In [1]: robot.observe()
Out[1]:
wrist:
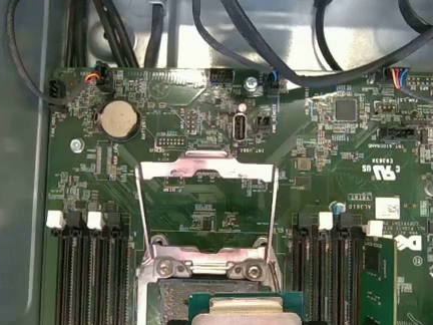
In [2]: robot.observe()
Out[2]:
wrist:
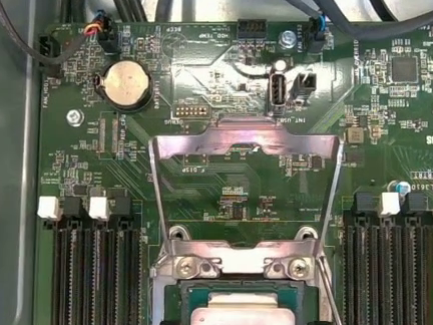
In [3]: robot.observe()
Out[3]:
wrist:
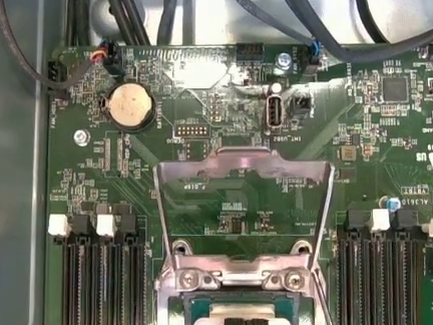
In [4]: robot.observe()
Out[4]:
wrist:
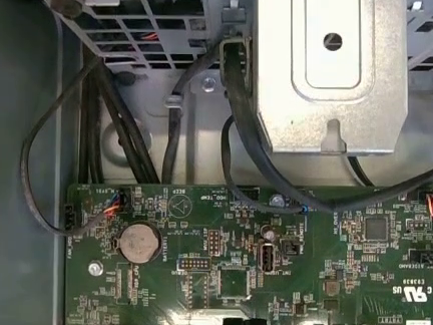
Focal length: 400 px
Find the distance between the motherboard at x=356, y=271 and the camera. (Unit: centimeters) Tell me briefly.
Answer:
20.3 centimetres, roughly.
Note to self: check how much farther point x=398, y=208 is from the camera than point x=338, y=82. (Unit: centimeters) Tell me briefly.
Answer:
Something like 7.7 centimetres.
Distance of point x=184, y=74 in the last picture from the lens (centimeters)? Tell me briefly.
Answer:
21.5 centimetres from the camera.
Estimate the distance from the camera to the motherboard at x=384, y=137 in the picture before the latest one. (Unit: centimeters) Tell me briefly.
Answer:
That's 18.2 centimetres.
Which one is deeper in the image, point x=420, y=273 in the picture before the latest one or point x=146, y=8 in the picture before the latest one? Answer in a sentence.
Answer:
Point x=146, y=8 in the picture before the latest one is farther.
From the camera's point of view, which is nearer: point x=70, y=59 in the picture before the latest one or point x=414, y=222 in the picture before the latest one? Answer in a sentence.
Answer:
Point x=414, y=222 in the picture before the latest one is closer.
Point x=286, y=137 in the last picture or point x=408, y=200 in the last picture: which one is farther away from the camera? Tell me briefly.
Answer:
Point x=408, y=200 in the last picture is the farther one.
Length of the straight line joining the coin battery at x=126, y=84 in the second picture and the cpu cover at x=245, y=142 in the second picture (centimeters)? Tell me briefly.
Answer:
About 5.7 centimetres.
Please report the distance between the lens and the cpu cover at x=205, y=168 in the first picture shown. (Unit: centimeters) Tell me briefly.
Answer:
It's roughly 21.3 centimetres from the lens.
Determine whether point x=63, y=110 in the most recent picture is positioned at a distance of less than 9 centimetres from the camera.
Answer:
no
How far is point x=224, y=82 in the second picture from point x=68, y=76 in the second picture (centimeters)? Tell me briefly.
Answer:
approx 7.0 centimetres
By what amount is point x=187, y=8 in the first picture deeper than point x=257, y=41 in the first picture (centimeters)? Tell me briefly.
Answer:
About 6.5 centimetres further away.
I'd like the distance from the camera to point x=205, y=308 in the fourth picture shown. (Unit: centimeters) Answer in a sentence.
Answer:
The camera is 20.3 centimetres from point x=205, y=308 in the fourth picture shown.
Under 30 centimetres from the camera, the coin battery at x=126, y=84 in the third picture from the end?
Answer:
yes
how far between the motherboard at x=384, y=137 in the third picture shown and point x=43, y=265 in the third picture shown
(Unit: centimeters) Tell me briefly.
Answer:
I'd say 16.7 centimetres.
